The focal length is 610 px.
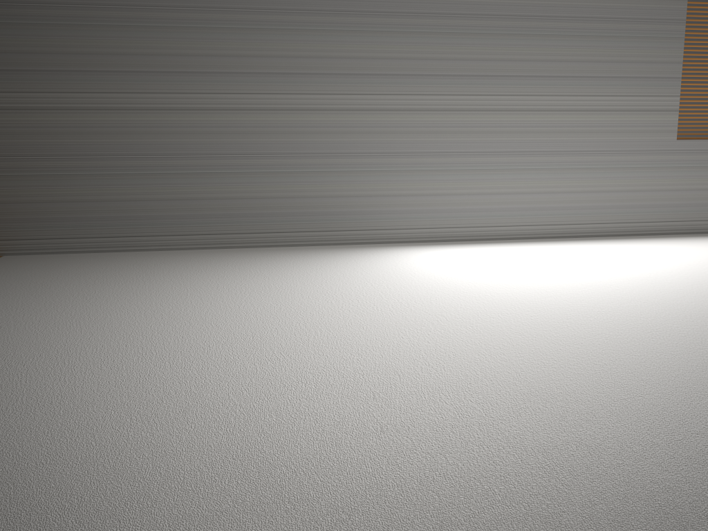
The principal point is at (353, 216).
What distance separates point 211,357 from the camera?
2.08m

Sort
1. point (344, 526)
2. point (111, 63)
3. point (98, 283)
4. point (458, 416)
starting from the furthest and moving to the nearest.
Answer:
1. point (111, 63)
2. point (98, 283)
3. point (458, 416)
4. point (344, 526)

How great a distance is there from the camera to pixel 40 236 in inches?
145

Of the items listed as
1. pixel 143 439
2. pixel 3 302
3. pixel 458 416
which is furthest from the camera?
pixel 3 302

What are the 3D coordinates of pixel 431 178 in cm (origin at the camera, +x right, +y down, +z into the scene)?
(51, -25, 400)

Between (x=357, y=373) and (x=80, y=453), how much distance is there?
0.82 metres

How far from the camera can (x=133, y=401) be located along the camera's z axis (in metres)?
1.75

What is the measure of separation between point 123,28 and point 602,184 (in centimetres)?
323

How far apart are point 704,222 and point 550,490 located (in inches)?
146

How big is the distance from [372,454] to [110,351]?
1118 mm

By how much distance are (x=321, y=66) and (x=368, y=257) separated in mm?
1219

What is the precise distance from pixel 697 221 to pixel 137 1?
13.1 ft

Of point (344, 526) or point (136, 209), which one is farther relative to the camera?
point (136, 209)

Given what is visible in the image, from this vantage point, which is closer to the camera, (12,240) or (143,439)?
(143,439)

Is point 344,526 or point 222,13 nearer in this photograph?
point 344,526

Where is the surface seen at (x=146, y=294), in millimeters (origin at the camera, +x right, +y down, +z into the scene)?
(-964, 363, 2835)

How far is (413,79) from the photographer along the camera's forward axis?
3879 mm

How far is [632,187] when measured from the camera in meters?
4.22

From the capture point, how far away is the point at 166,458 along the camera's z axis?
4.77ft

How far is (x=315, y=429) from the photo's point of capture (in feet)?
5.22

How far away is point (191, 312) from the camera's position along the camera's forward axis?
8.42 feet

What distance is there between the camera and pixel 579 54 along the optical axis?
4019 mm

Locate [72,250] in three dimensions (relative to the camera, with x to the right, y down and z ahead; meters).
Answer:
(-1.72, 0.21, 3.72)
